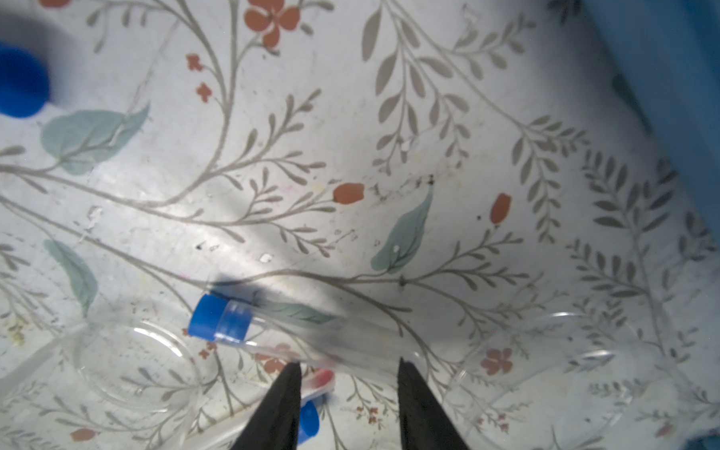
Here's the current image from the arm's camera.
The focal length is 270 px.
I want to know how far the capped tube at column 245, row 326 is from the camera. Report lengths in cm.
9 centimetres or so.
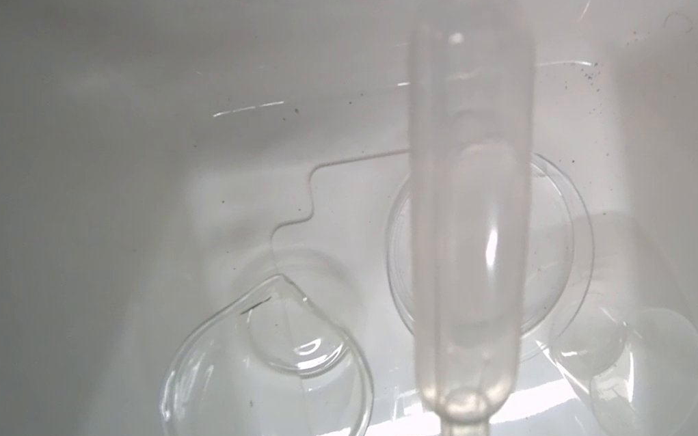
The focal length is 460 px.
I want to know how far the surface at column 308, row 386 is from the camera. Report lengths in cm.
21 centimetres or so.
